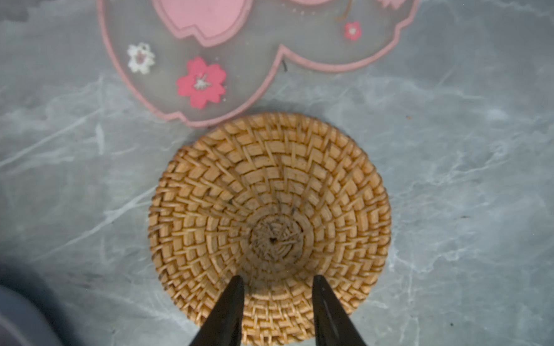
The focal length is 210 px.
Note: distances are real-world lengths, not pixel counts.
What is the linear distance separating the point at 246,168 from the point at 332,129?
0.126ft

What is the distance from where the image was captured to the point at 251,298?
9.8cm

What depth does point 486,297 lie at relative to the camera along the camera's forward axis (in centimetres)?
12.0

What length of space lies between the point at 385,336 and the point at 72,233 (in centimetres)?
16.7

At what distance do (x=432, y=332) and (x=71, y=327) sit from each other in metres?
0.192

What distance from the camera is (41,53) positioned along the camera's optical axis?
78 millimetres

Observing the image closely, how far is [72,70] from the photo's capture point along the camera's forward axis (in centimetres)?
8.0

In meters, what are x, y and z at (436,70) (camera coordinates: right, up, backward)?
(0.069, 0.042, -0.089)

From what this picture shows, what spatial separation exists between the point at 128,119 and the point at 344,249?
106 mm

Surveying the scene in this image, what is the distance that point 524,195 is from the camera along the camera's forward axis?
0.351ft

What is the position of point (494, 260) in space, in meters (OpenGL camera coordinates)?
(0.119, -0.044, -0.115)

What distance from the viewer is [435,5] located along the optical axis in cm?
8.3

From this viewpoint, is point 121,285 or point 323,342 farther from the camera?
point 121,285

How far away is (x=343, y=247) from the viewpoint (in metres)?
0.095

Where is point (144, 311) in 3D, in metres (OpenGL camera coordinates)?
(-0.066, -0.064, -0.106)

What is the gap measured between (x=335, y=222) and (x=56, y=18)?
13.0 centimetres

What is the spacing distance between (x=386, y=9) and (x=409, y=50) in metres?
0.018

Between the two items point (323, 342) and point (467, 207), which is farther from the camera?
point (467, 207)

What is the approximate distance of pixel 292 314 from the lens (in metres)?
0.100

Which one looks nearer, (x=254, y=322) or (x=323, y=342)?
(x=323, y=342)

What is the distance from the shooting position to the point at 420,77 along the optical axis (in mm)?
90
